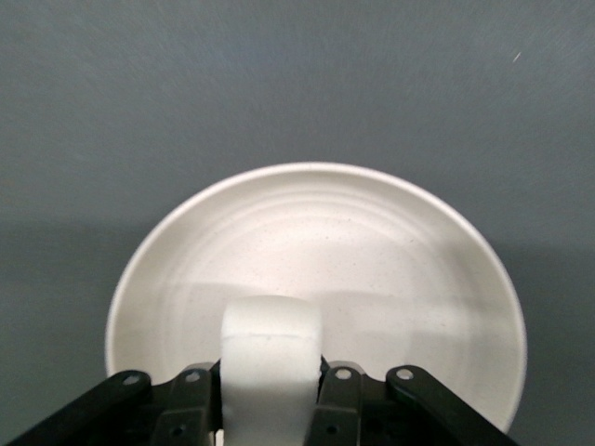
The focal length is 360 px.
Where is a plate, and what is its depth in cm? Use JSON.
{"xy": [410, 288], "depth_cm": 18.7}
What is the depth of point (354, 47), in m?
0.165
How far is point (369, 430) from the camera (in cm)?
9.1
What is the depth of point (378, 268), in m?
0.186
